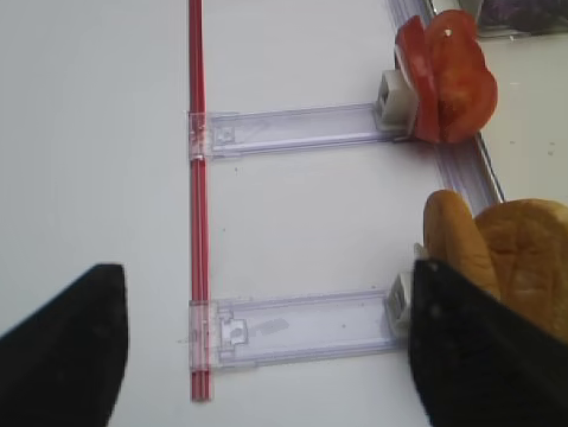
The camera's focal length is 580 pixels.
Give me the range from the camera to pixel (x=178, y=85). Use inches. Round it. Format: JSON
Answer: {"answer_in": 17}
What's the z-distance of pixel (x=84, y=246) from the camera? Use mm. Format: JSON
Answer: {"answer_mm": 367}
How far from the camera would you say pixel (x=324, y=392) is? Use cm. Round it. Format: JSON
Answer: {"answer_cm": 32}
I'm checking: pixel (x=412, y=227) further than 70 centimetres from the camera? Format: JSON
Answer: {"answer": false}
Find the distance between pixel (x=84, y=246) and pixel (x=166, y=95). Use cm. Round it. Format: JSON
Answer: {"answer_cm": 13}
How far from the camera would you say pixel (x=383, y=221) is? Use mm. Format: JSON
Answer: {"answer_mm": 373}
